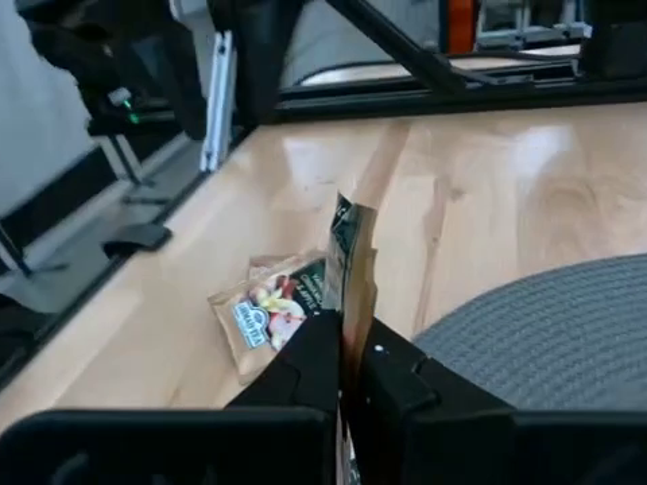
[request] What's the depth of the surface at (409, 299) in this frame?
A: 2.294 m B: 0.254 m C: 0.529 m D: 1.101 m
[reply] B
[request] How far away does the surface at (522, 383) sit from the point where this was shot?
A: 0.117 m B: 0.200 m C: 0.069 m
[reply] B
[request] How do the surface at (306, 81) and the surface at (31, 187) compare, which is closer to the camera?
A: the surface at (31, 187) B: the surface at (306, 81)
[reply] B
[request] Depth difference? the surface at (607, 173) vs. the surface at (148, 396).
A: 0.027 m B: 0.090 m C: 0.060 m D: 0.041 m
[reply] B
[request] The surface at (607, 173) to the surface at (409, 299), how far?
A: 0.331 m B: 1.088 m C: 0.183 m D: 0.600 m
[reply] C
[request] How far back from the lens is the surface at (305, 152)?
A: 0.437 m B: 0.835 m C: 0.229 m D: 0.120 m
[reply] A
[request] In three-dimensional space, how far apart are the surface at (305, 152) and the surface at (148, 396)?
A: 0.540 m B: 0.077 m C: 0.281 m D: 0.147 m
[reply] C
[request] Taking depth into account, what's the distance between the surface at (31, 187) and the surface at (522, 383)?
A: 2.291 m B: 1.199 m
[reply] A
